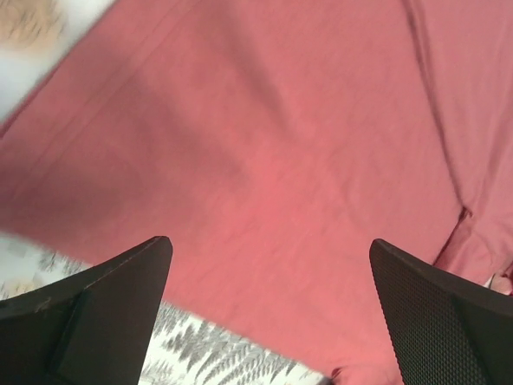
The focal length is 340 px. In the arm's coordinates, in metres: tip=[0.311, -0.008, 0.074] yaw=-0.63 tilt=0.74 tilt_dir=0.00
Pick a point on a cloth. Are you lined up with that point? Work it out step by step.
Cloth: at (275, 132)
Going straight down, the gripper lands at: (205, 197)
Gap right in the image ≈ 0.047 m
Gap up in the image ≈ 0.031 m
Image right, in the arm's axes = (cos(yaw), sin(yaw)) = (cos(-0.63), sin(-0.63)) = (0.808, -0.589)
Image up, in the arm's axes = (-sin(yaw), cos(yaw)) = (0.589, 0.808)
Move = gap right × image right + gap up × image up = 0.047 × (0.808, -0.589) + 0.031 × (0.589, 0.808) = (0.056, -0.003) m
Goal = tip + move = (0.311, -0.008) + (0.056, -0.003) = (0.367, -0.011) m
Distance to move = √(0.056² + (-0.003)²) = 0.056 m
Lined up (within 0.02 m)? 0.056 ≥ 0.02, so no
